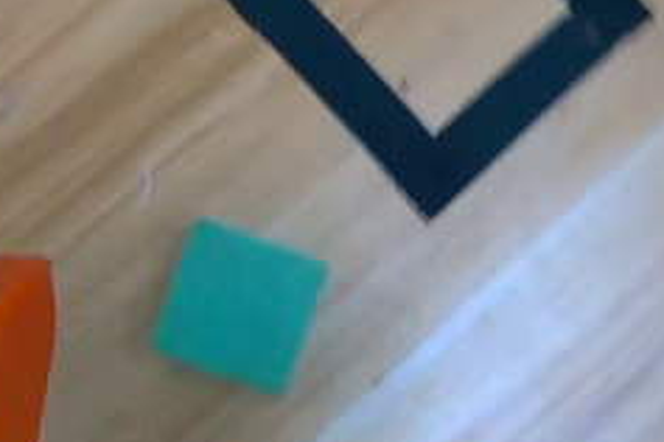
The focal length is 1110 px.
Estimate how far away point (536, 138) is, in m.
0.354
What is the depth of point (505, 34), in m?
0.357
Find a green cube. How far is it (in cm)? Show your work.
Position in the image: (245, 292)
Edge pixels: (172, 283), (307, 330)
Size in the image = √((307 - 172)² + (330 - 283)²) = 143 px
Actual size ≈ 4.0 cm
Distance from the camera = focal length · actual size / size in the image = 1110 · 4.0 / 143 = 31.0 cm
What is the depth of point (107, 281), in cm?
34.8
